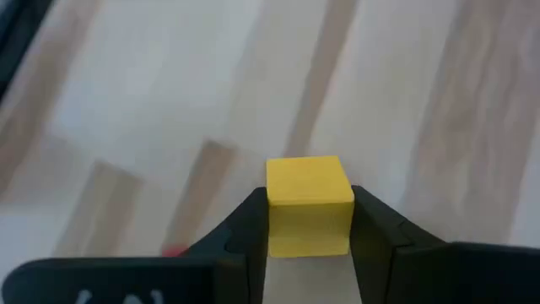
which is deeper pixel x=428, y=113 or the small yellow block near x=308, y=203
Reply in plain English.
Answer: Pixel x=428, y=113 is further.
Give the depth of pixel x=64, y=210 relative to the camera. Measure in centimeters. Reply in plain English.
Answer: Close to 11.3 cm.
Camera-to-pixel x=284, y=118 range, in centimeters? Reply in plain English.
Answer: Close to 12.3 cm.
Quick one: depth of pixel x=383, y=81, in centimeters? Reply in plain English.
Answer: 12.5 cm, roughly.
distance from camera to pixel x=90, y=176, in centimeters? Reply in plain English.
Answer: It's 11.5 cm away.
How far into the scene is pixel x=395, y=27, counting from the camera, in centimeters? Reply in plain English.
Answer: Looks like 12.9 cm.
